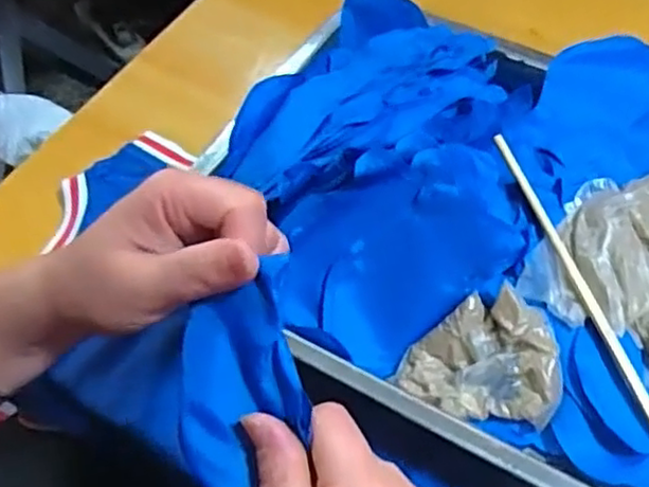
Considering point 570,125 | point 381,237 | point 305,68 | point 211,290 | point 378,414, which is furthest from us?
point 305,68

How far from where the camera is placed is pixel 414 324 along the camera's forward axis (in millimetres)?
393

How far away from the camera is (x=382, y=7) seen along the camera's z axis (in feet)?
1.657

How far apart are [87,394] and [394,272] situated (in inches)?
7.59

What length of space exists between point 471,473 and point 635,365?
104 millimetres

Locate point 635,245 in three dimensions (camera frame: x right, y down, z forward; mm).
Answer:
(177, 1, 388)

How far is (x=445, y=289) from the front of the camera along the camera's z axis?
1.278ft

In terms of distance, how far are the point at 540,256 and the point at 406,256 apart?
7.6cm

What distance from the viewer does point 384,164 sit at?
1.252 feet

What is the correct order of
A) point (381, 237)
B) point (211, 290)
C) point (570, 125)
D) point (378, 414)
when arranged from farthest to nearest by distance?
point (570, 125)
point (381, 237)
point (378, 414)
point (211, 290)

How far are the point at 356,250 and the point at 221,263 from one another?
13.9 centimetres

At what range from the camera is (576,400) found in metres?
0.361

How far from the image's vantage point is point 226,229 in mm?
286

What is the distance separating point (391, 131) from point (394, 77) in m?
0.055

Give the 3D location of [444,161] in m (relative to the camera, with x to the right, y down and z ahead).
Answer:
(0.066, -0.045, 0.387)

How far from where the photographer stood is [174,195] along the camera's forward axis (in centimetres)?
29.6

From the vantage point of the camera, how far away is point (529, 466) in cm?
32.3

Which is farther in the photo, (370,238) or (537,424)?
(370,238)

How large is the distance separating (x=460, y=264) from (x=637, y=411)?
0.121 meters

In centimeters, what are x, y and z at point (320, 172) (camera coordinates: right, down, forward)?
(-0.1, -3.9, 39.0)

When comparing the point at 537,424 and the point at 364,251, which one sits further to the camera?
the point at 364,251

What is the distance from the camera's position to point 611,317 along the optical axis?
1.202 feet

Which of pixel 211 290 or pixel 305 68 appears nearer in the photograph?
pixel 211 290
